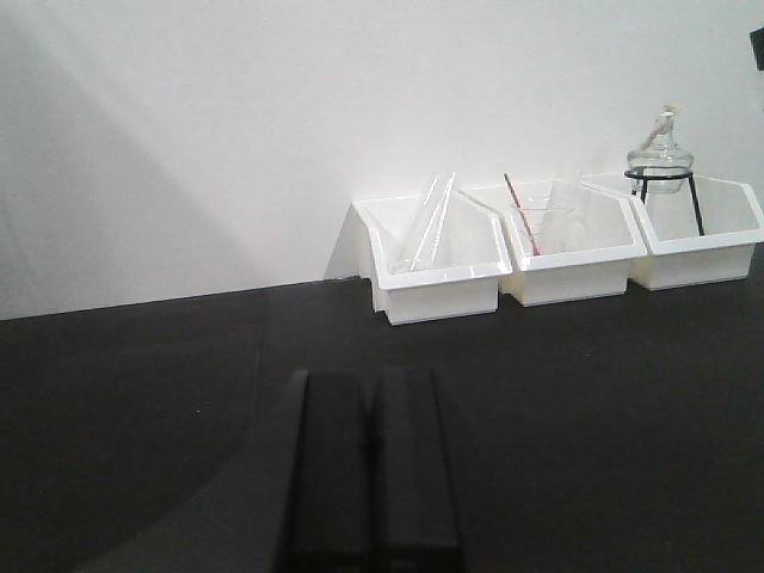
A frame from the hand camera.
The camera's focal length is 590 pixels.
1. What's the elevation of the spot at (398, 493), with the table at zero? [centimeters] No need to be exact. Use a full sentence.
The spot at (398, 493) is 22 cm above the table.
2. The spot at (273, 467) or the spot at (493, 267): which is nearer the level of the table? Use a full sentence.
The one that's lower is the spot at (493, 267).
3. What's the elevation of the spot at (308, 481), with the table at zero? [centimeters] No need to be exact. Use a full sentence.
Measured up from the table, the spot at (308, 481) is at 22 cm.
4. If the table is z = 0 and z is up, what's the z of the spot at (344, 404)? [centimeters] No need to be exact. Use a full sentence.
Relative to the table, the height of the spot at (344, 404) is 22 cm.
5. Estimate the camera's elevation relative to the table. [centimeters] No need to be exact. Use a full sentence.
The camera is 27 cm above the table.
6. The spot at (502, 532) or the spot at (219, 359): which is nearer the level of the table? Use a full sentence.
Of the spot at (502, 532) and the spot at (219, 359), the spot at (219, 359) is lower.
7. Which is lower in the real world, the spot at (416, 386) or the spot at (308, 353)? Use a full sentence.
The one that's lower is the spot at (308, 353).
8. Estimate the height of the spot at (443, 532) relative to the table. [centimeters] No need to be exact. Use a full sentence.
Relative to the table, the height of the spot at (443, 532) is 22 cm.
